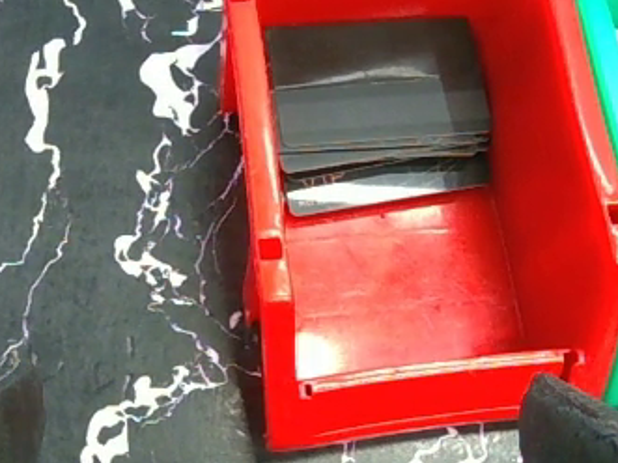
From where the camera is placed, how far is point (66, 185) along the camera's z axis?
32.3cm

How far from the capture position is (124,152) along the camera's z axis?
0.330 meters

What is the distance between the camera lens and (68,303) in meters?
0.307

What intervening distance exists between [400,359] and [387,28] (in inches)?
5.28

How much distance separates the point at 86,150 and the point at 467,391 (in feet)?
0.582

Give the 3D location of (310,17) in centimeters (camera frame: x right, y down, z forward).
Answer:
(0.1, -8.5, 33.1)

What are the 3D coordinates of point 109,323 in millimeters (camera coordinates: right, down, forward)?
(-76, 36, 306)

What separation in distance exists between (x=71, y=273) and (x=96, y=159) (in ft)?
0.160

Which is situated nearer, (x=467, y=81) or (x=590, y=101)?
(x=590, y=101)

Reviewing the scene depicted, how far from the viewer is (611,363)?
0.275 metres

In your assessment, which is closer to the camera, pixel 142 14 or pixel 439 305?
pixel 439 305

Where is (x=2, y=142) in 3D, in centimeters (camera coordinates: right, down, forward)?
(-12.4, -3.6, 32.5)

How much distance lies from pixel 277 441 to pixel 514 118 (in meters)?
0.153

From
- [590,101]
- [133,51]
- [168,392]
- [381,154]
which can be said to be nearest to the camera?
[590,101]

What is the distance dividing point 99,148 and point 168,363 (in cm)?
9.3

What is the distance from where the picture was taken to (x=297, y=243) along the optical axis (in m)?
0.324

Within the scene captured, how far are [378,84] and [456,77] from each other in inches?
1.28

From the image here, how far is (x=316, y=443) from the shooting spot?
0.893ft

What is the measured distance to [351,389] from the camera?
10.33 inches

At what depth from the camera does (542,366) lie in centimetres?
27.5

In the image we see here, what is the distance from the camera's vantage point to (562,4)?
28.4cm

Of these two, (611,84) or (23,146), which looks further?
(23,146)

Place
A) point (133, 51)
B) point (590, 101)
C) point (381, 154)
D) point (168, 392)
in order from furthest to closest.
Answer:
point (133, 51) > point (381, 154) > point (168, 392) > point (590, 101)
